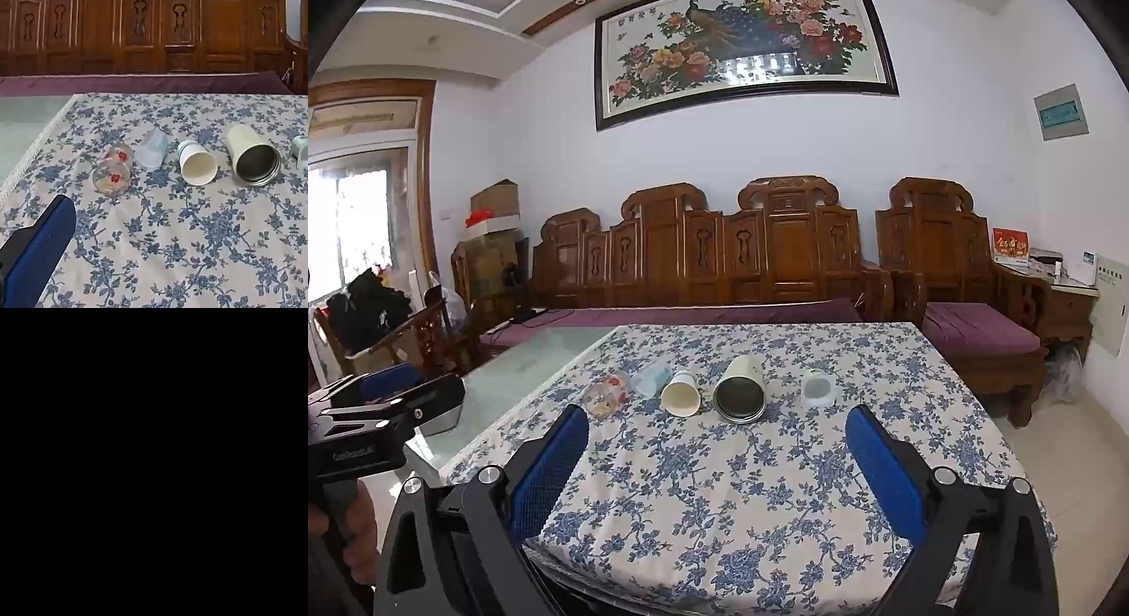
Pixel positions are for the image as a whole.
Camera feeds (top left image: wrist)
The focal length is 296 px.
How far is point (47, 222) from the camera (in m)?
0.090
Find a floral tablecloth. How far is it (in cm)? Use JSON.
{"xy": [196, 247], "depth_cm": 41.4}
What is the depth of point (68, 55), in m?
1.587
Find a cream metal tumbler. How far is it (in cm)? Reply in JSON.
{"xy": [252, 156], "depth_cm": 54.8}
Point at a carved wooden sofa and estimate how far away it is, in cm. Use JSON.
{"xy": [124, 36], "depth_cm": 158.2}
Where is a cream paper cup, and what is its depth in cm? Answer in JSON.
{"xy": [197, 163], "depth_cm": 54.9}
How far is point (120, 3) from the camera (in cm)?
154.8
